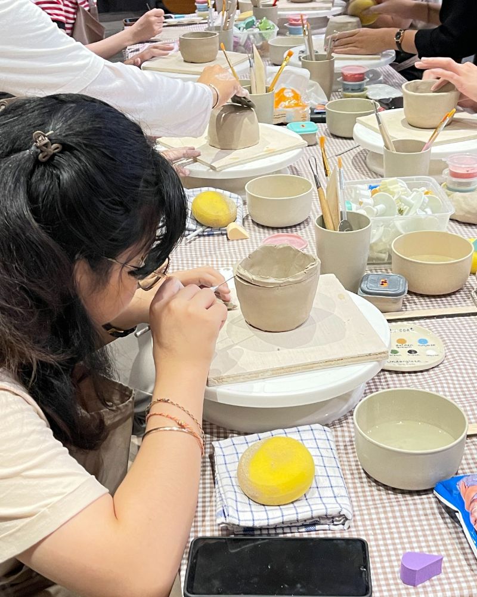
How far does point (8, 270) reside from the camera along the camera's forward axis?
2.10ft

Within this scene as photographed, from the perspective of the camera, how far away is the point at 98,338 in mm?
750

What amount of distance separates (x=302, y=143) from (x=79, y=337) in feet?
3.39

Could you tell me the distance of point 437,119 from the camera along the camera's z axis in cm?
162

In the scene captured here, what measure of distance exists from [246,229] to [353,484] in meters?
0.76

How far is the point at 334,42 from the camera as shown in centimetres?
251

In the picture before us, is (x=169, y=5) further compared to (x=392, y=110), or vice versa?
(x=169, y=5)

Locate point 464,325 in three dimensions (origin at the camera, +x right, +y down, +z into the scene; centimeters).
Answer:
(37, 4, 103)

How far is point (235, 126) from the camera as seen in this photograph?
1562 millimetres

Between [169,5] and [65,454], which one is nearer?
[65,454]

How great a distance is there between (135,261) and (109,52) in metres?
2.36

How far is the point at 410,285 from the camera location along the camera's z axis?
1.13 meters

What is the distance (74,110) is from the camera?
2.26 feet

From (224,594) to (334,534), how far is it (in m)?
0.15

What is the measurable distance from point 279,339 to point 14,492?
16.8 inches

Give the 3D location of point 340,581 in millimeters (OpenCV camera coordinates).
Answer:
(99, 277, 612)

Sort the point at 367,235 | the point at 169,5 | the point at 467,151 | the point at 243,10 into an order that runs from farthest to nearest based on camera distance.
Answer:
the point at 169,5
the point at 243,10
the point at 467,151
the point at 367,235

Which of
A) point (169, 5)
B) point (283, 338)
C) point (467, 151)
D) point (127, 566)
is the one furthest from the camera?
point (169, 5)

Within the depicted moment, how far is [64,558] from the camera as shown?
1.98 feet

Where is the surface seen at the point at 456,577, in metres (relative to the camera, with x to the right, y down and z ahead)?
(0.22, 0.28, 0.63)

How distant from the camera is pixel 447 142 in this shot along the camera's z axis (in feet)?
5.09

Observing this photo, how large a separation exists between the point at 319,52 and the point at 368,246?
161 centimetres

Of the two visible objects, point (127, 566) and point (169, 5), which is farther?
point (169, 5)
